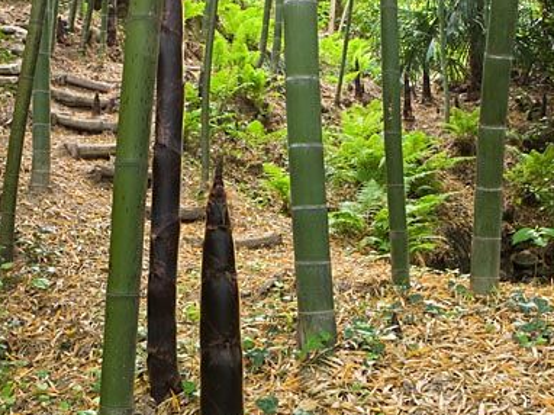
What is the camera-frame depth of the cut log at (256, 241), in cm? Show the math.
Edges: (235, 246), (283, 237)
True span parallel to the image plane ≈ 36.4 cm
Span in the image = √((283 - 235)² + (246 - 237)²) = 49 px
Focal length ≈ 700 px
Distance from the camera = focal length · true span / span in the image = 700 · 36.4 / 49 = 520.0 cm
